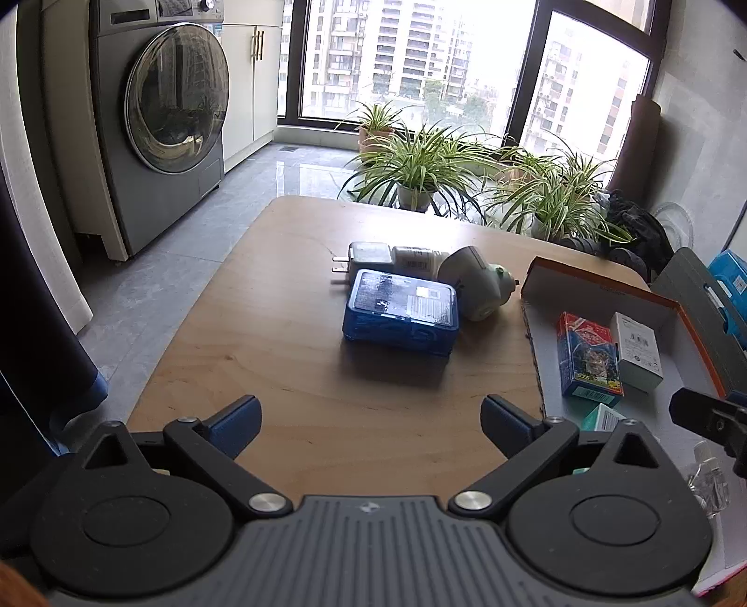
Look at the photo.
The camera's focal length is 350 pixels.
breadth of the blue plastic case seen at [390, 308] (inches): 3
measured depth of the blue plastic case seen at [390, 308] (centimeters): 26
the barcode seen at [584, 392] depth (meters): 0.25
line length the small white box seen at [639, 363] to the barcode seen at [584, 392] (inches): 3
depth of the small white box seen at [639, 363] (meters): 0.25
